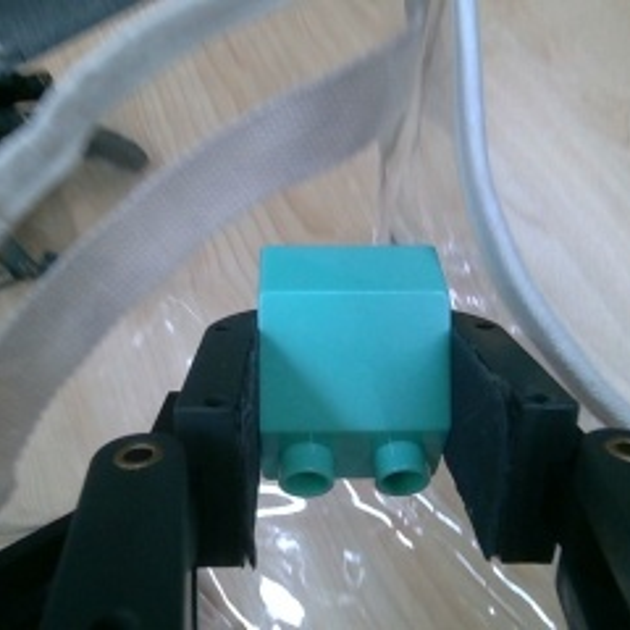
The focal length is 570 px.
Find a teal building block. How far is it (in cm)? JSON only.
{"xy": [353, 318], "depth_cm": 9.6}
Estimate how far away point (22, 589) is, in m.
0.061
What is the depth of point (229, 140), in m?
0.150
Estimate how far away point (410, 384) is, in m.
0.096
